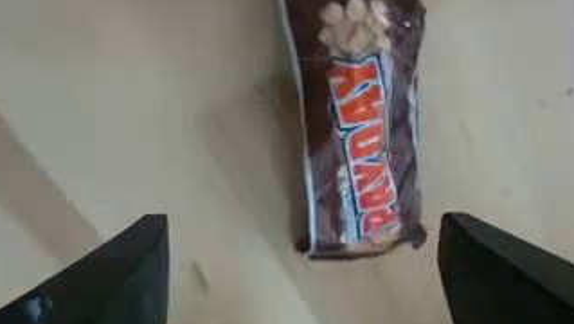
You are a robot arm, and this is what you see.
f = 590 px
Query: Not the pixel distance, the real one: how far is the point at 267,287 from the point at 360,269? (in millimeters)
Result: 35 mm.
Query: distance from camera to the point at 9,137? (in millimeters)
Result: 166 mm.
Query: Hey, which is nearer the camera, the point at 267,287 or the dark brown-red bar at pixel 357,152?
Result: The dark brown-red bar at pixel 357,152.
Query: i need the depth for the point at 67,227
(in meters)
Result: 0.183 m.
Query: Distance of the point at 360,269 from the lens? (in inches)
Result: 8.5 in.
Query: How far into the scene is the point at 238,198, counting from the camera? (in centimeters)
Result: 19.1 cm.
